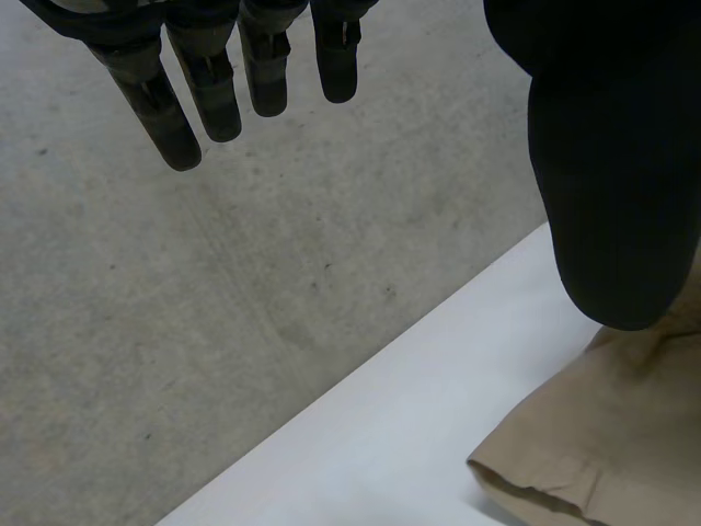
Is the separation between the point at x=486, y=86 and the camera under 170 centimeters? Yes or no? yes
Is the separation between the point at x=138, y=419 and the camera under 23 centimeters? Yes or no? no
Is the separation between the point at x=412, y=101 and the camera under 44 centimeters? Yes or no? no
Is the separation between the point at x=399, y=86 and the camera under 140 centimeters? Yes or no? yes
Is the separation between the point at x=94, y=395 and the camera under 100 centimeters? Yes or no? yes
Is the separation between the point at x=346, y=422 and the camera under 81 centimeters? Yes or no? yes
